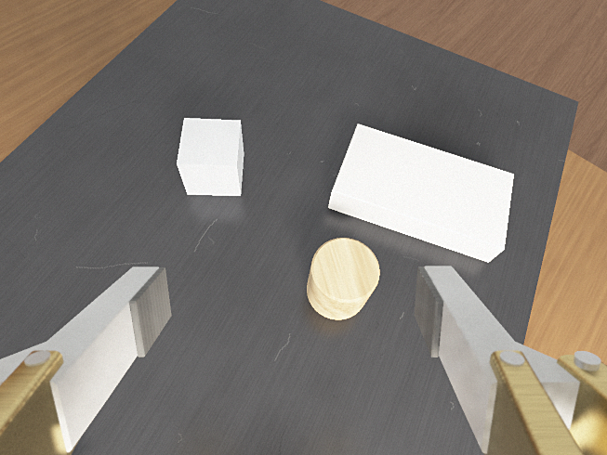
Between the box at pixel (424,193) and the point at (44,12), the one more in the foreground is the box at pixel (424,193).
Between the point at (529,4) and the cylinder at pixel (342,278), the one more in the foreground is the cylinder at pixel (342,278).
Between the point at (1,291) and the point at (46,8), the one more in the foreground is the point at (1,291).
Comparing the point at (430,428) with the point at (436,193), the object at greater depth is the point at (436,193).
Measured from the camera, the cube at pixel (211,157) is 264 millimetres away.
